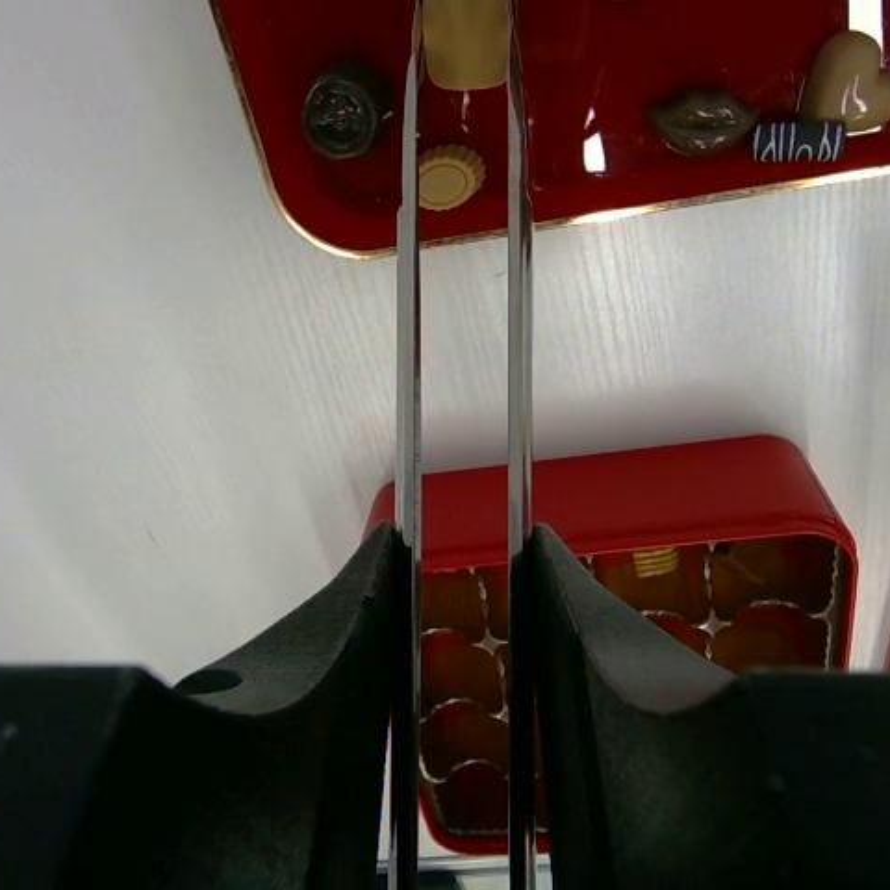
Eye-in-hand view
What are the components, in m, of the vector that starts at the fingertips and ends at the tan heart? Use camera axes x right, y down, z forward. (0.111, -0.125, 0.060)
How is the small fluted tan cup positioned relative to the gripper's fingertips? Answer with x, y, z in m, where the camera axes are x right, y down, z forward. (-0.006, -0.103, 0.076)
